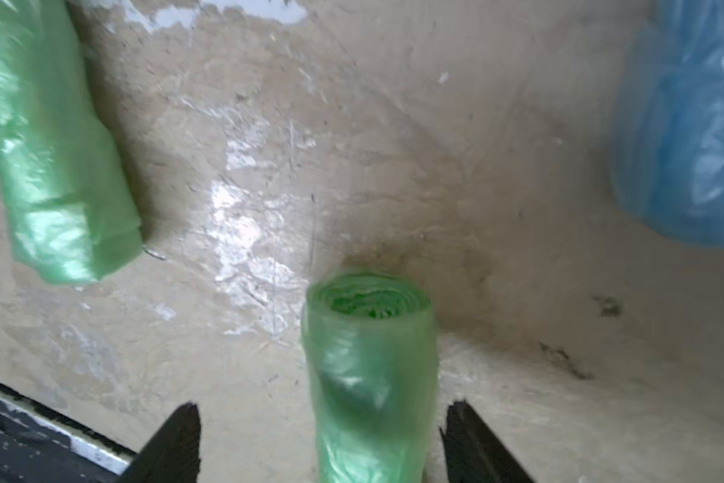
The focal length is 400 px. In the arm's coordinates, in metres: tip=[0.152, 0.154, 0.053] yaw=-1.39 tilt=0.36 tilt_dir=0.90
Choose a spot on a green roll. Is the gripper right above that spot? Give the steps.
Green roll: at (368, 368)
Spot straight below the gripper: (335, 388)
Gap right in the image ≈ 0.009 m
Gap up in the image ≈ 0.006 m
Image right, in the arm's axes = (cos(yaw), sin(yaw)) = (cos(-1.39), sin(-1.39)) = (0.180, -0.984)
Image up, in the arm's axes = (-sin(yaw), cos(yaw)) = (0.984, 0.180)
Move = gap right × image right + gap up × image up = 0.009 × (0.180, -0.984) + 0.006 × (0.984, 0.180) = (0.008, -0.008) m
Goal = tip + move = (0.152, 0.154) + (0.008, -0.008) = (0.160, 0.146) m
Distance to move = √(0.008² + (-0.008)²) = 0.011 m
Lined up (within 0.02 m)? 0.011 < 0.02, so yes
